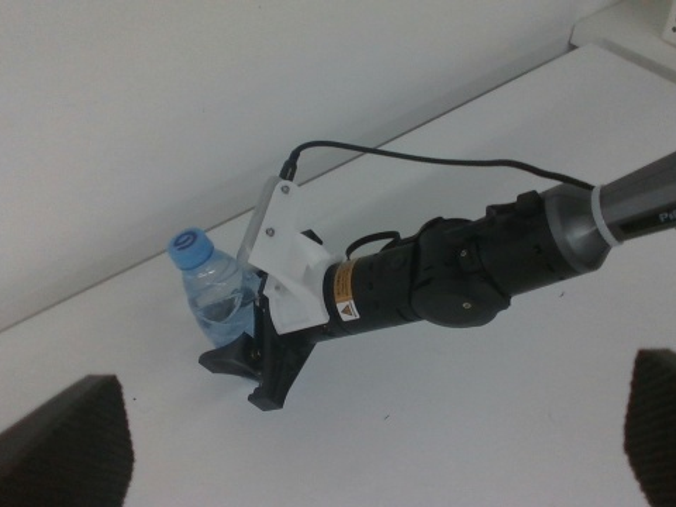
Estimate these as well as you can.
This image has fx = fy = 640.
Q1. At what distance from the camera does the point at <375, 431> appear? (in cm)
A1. 54.2

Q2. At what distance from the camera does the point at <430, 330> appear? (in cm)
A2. 60.6

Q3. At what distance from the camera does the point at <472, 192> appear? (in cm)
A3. 72.2

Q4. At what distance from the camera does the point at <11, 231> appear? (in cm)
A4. 61.2

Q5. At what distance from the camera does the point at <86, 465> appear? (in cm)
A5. 10.2

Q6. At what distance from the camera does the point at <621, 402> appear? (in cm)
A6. 55.2

